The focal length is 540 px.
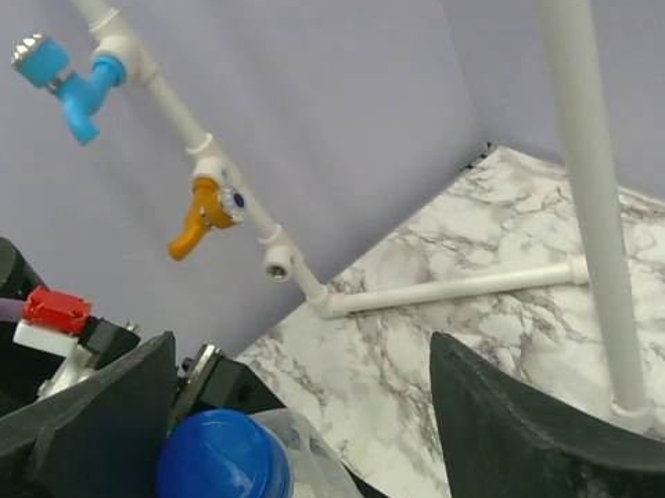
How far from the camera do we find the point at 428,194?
3.068 ft

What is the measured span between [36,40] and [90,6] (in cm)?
9.7

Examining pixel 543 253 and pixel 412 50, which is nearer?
pixel 543 253

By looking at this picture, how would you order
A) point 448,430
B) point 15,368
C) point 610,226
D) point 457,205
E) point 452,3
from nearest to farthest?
point 448,430, point 15,368, point 610,226, point 452,3, point 457,205

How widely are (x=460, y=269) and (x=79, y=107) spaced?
1.685 feet

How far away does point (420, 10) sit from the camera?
78.6 centimetres

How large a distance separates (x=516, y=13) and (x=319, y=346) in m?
0.505

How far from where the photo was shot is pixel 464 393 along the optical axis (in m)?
0.105

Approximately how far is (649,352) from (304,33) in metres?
0.554

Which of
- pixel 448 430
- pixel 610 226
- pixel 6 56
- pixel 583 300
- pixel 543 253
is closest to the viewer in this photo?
pixel 448 430

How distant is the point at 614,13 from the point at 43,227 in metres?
0.686

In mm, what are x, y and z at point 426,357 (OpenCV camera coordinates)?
(117, 137, 677)

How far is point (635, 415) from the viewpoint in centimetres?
47.9

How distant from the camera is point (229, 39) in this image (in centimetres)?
67.0

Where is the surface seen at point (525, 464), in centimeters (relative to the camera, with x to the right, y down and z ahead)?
(2.6, 2.9, 7.2)

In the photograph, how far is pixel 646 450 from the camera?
0.067 metres

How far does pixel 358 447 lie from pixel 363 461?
2.0 cm

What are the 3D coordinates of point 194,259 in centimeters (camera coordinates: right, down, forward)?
(-19.4, 1.5, 76.3)

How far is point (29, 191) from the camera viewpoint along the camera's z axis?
2.048 ft

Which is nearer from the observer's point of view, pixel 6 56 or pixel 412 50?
pixel 6 56

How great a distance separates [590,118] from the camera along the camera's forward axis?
287 mm

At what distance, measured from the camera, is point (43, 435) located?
81 mm
